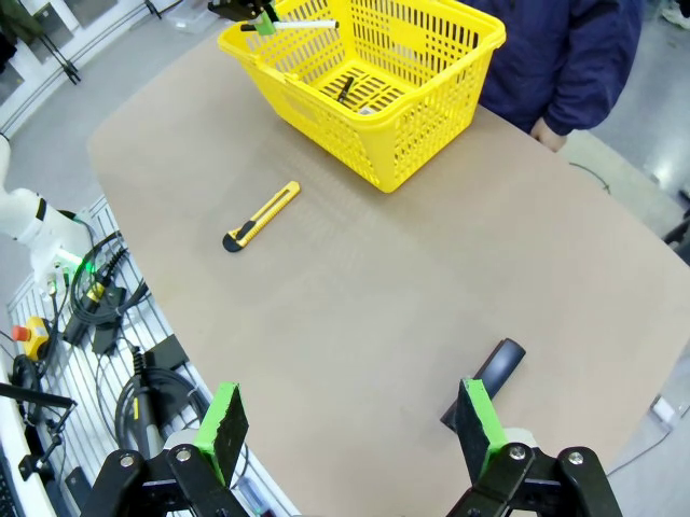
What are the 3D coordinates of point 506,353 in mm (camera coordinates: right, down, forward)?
(167, 89, 382)

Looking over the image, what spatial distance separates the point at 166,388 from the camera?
2.095ft

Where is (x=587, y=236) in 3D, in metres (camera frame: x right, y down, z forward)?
(0.328, -0.044, 0.465)

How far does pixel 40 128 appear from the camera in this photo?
265.9 centimetres

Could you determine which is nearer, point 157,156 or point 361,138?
point 361,138

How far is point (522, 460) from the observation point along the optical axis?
0.086m

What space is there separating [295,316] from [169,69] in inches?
29.90

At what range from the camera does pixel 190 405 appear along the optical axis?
62.2cm

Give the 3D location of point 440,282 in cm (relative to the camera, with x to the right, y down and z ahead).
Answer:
(11.9, 1.8, 48.5)

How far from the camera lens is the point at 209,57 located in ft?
2.669

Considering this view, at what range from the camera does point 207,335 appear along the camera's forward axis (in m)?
0.519

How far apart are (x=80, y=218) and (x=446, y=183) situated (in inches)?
36.02

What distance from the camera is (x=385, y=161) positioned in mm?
456

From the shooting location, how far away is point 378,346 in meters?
0.468

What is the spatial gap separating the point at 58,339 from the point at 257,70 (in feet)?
2.498

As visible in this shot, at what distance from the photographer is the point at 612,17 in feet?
1.347

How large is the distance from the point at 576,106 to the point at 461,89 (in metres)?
0.324

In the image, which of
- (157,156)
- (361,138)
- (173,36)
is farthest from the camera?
(173,36)

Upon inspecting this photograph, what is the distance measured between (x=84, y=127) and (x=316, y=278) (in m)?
2.942

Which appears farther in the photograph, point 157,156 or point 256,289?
point 157,156

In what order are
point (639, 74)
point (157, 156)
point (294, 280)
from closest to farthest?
point (294, 280) < point (157, 156) < point (639, 74)

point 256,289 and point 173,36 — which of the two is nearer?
point 256,289

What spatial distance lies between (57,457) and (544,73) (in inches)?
50.18
